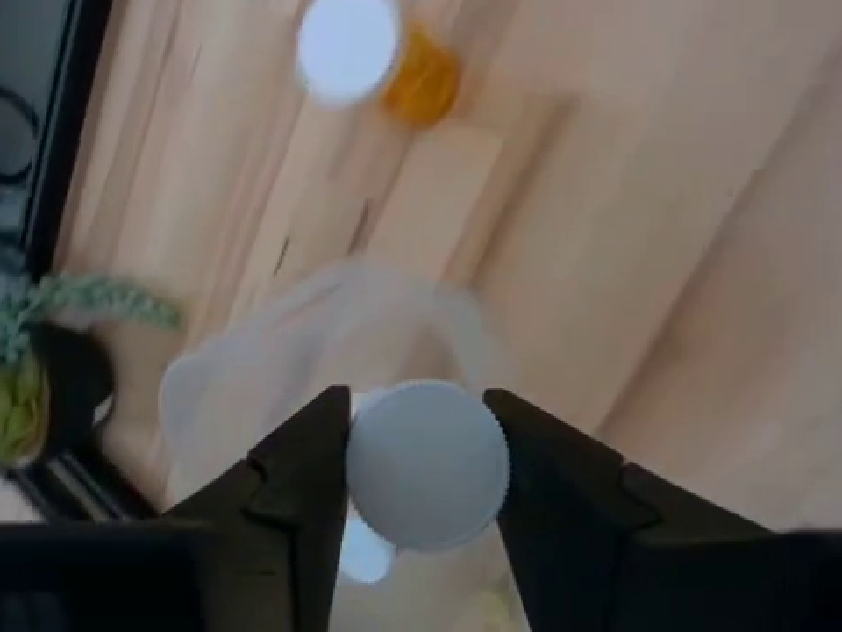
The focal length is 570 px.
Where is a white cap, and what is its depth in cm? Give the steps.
Location: (425, 466)
Endpoints: (428, 381), (428, 550)
Span in pixels = 550 − 381 = 169 px
True span ≈ 2.7 cm
Depth = focal length × true span / span in pixels = 570 × 2.7 / 169 = 9.1 cm
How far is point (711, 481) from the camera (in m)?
0.229
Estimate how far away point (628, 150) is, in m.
0.234
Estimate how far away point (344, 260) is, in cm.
30.5
